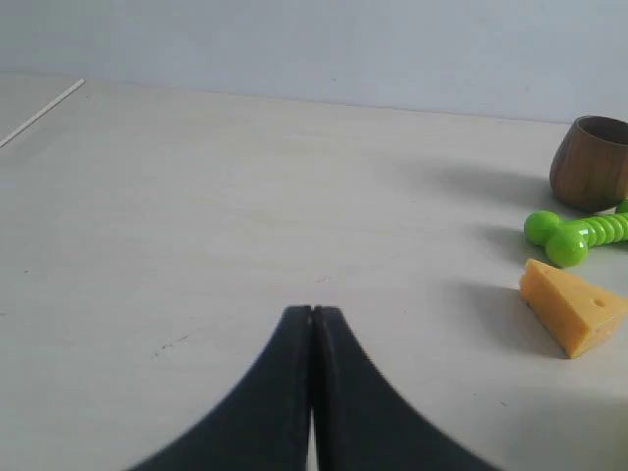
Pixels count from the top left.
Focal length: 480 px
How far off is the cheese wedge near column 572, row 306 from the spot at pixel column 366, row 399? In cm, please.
22.8 cm
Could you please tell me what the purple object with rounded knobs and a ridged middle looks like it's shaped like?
The object with rounded knobs is actually bright green rather than purple, and it looks like a bone.
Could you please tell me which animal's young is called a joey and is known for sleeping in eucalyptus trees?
The koala.
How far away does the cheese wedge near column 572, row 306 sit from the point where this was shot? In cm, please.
26.2 cm
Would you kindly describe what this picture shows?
It shows a pale, mostly empty surface with a brown cup-like container, a bright green bone-shaped object and a yellow-orange wedge on the right, and a dark pointed shape at the bottom.
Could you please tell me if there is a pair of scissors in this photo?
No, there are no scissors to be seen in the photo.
